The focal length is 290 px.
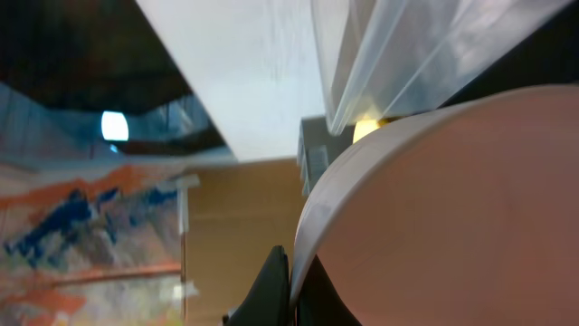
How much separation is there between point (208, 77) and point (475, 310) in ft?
2.149

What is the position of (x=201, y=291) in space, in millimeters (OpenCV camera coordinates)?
(-339, 513, 1159)

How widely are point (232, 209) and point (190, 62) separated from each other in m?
0.722

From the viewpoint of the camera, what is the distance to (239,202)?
3.993ft

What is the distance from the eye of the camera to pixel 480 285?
0.138 meters

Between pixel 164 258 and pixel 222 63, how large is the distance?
0.898 m

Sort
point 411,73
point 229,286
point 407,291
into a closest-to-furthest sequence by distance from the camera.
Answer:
point 407,291, point 411,73, point 229,286

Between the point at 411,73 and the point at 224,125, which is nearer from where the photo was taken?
the point at 411,73

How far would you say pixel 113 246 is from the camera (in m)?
1.203

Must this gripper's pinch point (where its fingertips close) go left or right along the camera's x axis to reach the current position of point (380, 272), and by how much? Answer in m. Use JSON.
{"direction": "right", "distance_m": 0.043}

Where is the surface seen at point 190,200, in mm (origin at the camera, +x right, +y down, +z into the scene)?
(-401, 162, 1223)

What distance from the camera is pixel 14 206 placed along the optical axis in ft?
3.997

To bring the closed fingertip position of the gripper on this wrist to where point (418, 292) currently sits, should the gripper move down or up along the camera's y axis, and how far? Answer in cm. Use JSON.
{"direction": "down", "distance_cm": 2.6}

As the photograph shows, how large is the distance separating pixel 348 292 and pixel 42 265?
1538mm

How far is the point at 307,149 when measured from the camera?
0.583 metres

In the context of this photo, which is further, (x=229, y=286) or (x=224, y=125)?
(x=229, y=286)

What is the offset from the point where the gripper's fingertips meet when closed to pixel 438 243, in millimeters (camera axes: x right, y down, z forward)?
(70, 3, 40)

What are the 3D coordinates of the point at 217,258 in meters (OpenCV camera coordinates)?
(-0.278, 0.390, 1.179)

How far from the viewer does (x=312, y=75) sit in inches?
27.66

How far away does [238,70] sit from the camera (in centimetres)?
65.7

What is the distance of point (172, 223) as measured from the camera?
1.211m

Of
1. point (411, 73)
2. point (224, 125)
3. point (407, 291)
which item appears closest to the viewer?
point (407, 291)

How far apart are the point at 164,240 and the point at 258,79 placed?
33.26 inches

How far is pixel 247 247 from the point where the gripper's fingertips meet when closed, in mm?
1141

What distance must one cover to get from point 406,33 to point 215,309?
1.181m

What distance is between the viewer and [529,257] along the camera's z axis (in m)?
0.134

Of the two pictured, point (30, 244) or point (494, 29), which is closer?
point (494, 29)
